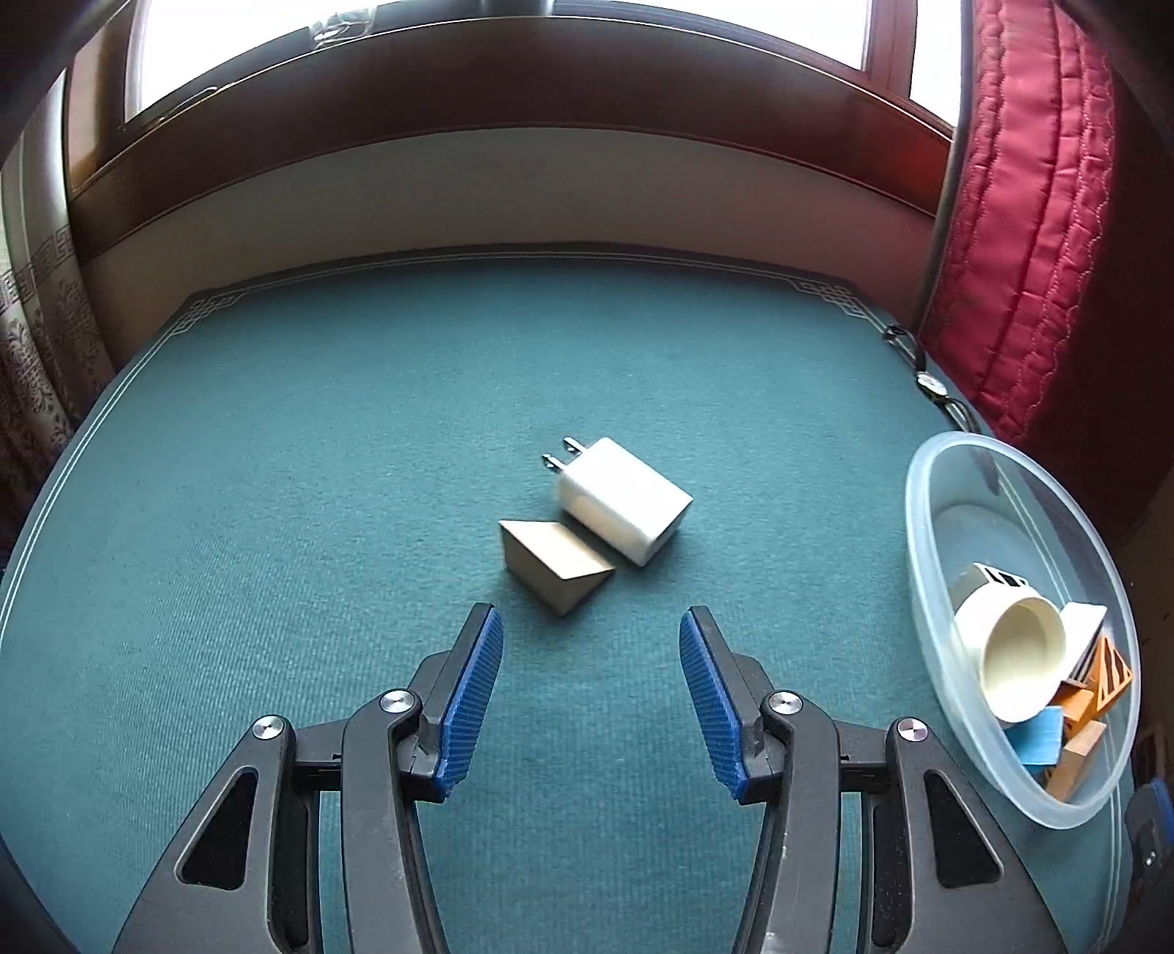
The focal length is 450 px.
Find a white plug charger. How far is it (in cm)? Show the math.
Pixel: (605, 488)
Opposite edges: (571, 461), (670, 536)
Size in pixels = √((670 - 571)² + (536 - 461)²) = 124 px
Actual size ≈ 4.6 cm
Depth = focal length × actual size / size in pixels = 450 × 4.6 / 124 = 16.7 cm
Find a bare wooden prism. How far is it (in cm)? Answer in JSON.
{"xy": [548, 558], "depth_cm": 14.0}
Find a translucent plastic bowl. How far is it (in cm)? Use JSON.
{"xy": [963, 478], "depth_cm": 20.0}
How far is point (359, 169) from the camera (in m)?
0.29
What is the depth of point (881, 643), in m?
0.15
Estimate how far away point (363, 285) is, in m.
0.31
